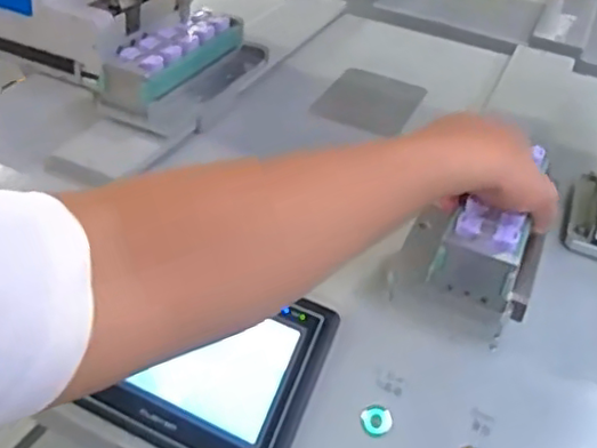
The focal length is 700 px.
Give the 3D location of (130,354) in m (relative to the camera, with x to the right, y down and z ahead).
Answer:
(-0.082, 0.062, 0.346)

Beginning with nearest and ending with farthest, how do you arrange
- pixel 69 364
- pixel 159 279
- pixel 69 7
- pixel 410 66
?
pixel 69 364 < pixel 159 279 < pixel 69 7 < pixel 410 66

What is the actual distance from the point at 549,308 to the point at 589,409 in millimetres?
86

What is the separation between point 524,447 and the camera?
1.662 ft

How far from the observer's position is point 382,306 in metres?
0.561

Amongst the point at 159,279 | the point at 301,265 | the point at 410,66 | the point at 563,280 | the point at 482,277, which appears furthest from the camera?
the point at 410,66

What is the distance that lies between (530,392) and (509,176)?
0.161 m

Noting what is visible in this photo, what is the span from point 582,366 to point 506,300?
85 millimetres

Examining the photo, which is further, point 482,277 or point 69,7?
point 69,7

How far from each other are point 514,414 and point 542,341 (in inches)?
2.44

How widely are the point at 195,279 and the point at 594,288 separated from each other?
0.389m

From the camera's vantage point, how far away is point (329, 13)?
1.038 metres

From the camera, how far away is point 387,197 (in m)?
0.419

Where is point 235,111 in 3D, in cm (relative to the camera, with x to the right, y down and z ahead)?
(-7.2, -12.9, 78.5)

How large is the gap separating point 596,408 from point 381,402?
0.149 meters

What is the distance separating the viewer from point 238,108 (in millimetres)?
786

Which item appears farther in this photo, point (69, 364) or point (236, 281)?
point (236, 281)

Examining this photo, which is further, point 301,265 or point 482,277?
point 482,277

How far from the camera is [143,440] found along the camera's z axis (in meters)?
0.557

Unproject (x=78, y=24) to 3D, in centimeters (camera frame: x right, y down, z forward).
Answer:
(-24.9, -22.5, 76.2)

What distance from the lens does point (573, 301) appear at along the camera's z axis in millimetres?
583

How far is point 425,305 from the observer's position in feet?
1.820

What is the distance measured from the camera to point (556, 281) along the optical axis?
1.955 feet
